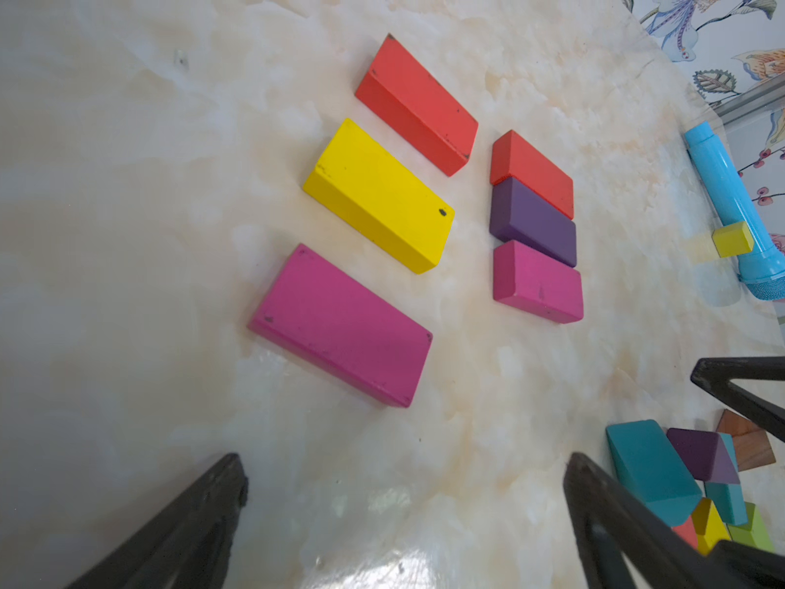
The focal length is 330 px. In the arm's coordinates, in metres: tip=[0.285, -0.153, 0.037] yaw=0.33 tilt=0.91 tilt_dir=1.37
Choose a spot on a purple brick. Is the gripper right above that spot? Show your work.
Purple brick: pixel (526, 219)
Spot straight below the gripper: (361, 456)
Error right in the picture: about 0.087 m
Error up in the picture: about 0.105 m
Picture right, in the arm's axes = (cos(yaw), sin(yaw)) = (cos(0.33), sin(0.33)) = (0.946, 0.324)
Picture up, in the arm's axes = (-sin(yaw), cos(yaw)) = (-0.324, 0.946)
Move = error right * picture right + error up * picture up = 0.087 * (0.946, 0.324) + 0.105 * (-0.324, 0.946) = (0.048, 0.128) m
Goal = tip + move = (0.285, -0.153) + (0.048, 0.128) = (0.333, -0.025) m
Distance to move = sqrt(0.048^2 + 0.128^2) = 0.137 m
Lined up (within 0.02 m)? 0.137 >= 0.02, so no
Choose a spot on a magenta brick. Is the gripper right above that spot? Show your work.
Magenta brick: pixel (320, 315)
Spot straight below the gripper: (361, 456)
Error right in the picture: about -0.023 m
Error up in the picture: about 0.044 m
Picture right, in the arm's axes = (cos(yaw), sin(yaw)) = (cos(0.33), sin(0.33)) = (0.946, 0.324)
Picture up, in the arm's axes = (-sin(yaw), cos(yaw)) = (-0.324, 0.946)
Move = error right * picture right + error up * picture up = -0.023 * (0.946, 0.324) + 0.044 * (-0.324, 0.946) = (-0.036, 0.034) m
Goal = tip + move = (0.285, -0.153) + (-0.036, 0.034) = (0.249, -0.119) m
Distance to move = sqrt((-0.036)^2 + 0.034^2) = 0.050 m
Lined up (within 0.02 m)? 0.050 >= 0.02, so no
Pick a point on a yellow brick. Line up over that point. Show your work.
Yellow brick: pixel (363, 185)
Spot straight below the gripper: (361, 456)
Error right in the picture: about -0.010 m
Error up in the picture: about 0.092 m
Picture right, in the arm's axes = (cos(yaw), sin(yaw)) = (cos(0.33), sin(0.33)) = (0.946, 0.324)
Picture up, in the arm's axes = (-sin(yaw), cos(yaw)) = (-0.324, 0.946)
Move = error right * picture right + error up * picture up = -0.010 * (0.946, 0.324) + 0.092 * (-0.324, 0.946) = (-0.039, 0.084) m
Goal = tip + move = (0.285, -0.153) + (-0.039, 0.084) = (0.246, -0.069) m
Distance to move = sqrt((-0.039)^2 + 0.084^2) = 0.093 m
Lined up already (within 0.02 m)? 0.093 >= 0.02, so no
